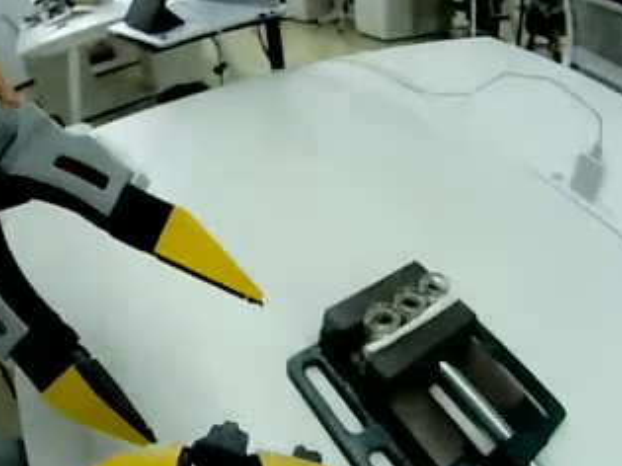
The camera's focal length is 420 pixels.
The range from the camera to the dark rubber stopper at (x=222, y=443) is 0.111 m.
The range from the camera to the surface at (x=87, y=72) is 2.509 m.
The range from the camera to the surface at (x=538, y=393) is 0.238 m.
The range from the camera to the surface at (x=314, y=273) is 0.336 m.
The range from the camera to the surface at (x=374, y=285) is 0.267 m.
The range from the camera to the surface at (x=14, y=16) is 2.852 m.
